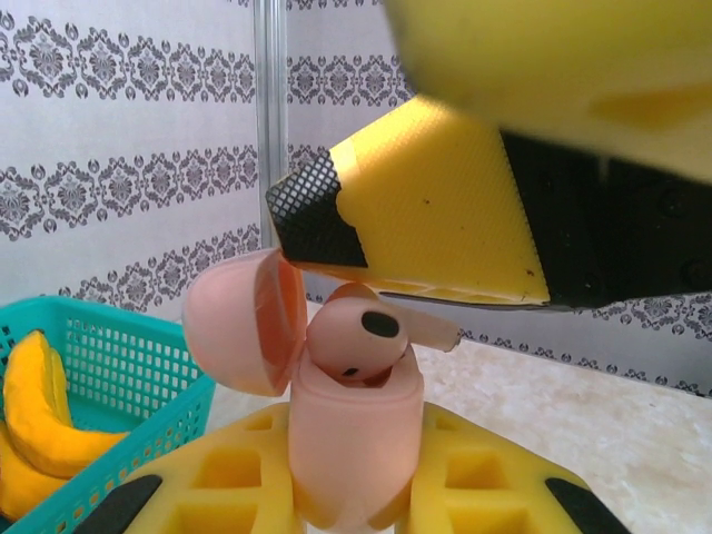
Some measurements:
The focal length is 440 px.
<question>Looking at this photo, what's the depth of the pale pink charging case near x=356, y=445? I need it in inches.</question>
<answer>~2.3 in</answer>
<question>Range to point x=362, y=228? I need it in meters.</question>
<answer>~0.079 m</answer>
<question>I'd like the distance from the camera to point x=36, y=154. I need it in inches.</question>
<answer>~17.0 in</answer>
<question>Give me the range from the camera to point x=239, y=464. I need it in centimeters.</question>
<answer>~6.9 cm</answer>
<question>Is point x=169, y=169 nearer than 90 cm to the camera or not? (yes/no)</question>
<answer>Yes</answer>
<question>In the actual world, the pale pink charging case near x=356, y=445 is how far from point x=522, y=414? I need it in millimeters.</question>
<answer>~464 mm</answer>
